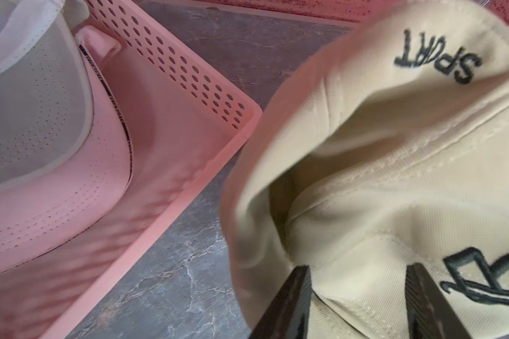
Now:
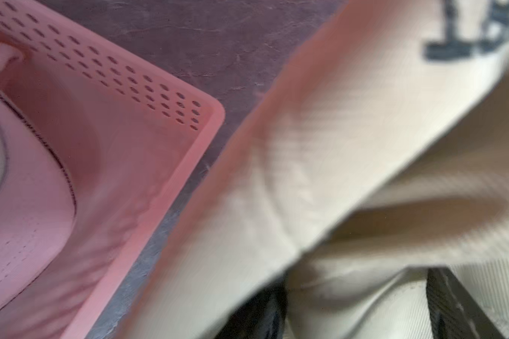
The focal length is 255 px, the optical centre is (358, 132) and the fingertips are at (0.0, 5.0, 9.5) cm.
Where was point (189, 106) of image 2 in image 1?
[234, 107]
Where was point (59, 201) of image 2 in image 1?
[120, 167]
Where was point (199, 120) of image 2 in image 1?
[240, 121]
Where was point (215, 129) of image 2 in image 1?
[252, 130]
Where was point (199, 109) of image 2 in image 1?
[242, 111]
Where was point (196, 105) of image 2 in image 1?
[241, 107]
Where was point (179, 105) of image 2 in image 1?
[227, 105]
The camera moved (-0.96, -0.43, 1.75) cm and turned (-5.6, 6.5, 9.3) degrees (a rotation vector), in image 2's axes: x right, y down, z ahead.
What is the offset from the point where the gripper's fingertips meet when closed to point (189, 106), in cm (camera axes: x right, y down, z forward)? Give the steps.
In image 1: (234, 107)
Lens distortion: small
Without the rotation = (234, 107) rotated by (5.6, -6.5, -9.3) degrees = (190, 104)
Shift in y = 104 - 106 = -2 px, too small to triangulate
Estimated depth ≈ 25.2 cm
Right of the camera ≈ -16.7 cm
Down from the camera ≈ -2.4 cm
From the fingertips = (right, down, depth) - fingertips = (-16.7, -2.4, 25.2) - (0.0, 5.0, 9.5) = (-16.7, -7.4, 15.7) cm
Between the fingers? no
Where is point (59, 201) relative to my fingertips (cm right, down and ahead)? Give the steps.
In image 1: (120, 167)
Lens distortion: small
Without the rotation = (120, 167) rotated by (5.6, -6.5, -9.3) degrees = (72, 189)
Shift in x = 72 - 59 = 13 px
Pixels from centre = 72 - 358 = -286 px
Depth = (focal length · move right - pixels from centre · move ahead) / shift = (255 · (-0.96) - (-286) · 1.75) / 13 = (-244.8 - (-500.5)) / 13 = 255.7 / 13 = 19.7 cm
Right of the camera ≈ -23.1 cm
Down from the camera ≈ 5.0 cm
From the fingertips = (right, down, depth) - fingertips = (-23.1, 5.0, 19.7) - (0.0, 5.0, 9.5) = (-23.1, 0.0, 10.2) cm
Between the fingers? no
